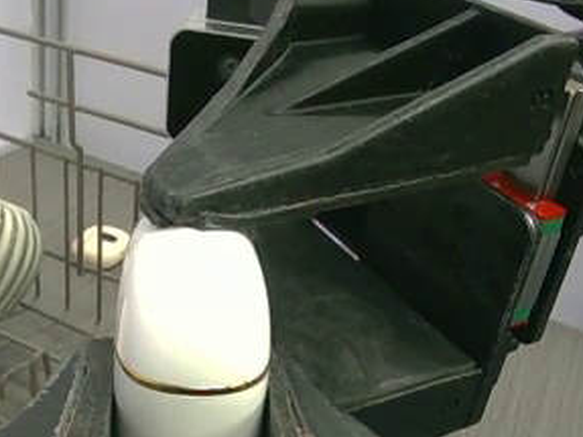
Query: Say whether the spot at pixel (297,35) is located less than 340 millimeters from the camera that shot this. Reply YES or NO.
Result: YES
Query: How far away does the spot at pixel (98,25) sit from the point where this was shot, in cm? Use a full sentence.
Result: Looking through the camera, the spot at pixel (98,25) is about 89.6 centimeters away.
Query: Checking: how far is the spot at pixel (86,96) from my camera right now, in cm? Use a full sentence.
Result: The spot at pixel (86,96) is at a depth of 93.3 centimeters.
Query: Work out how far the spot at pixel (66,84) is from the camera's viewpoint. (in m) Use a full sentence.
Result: Looking through the camera, the spot at pixel (66,84) is about 0.928 meters away.
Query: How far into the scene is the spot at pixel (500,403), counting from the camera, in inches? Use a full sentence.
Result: Along the camera's viewing axis, the spot at pixel (500,403) is 24.8 inches out.
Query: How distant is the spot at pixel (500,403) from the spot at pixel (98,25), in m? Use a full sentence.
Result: The real-world distance between the spot at pixel (98,25) and the spot at pixel (500,403) is approximately 0.588 meters.
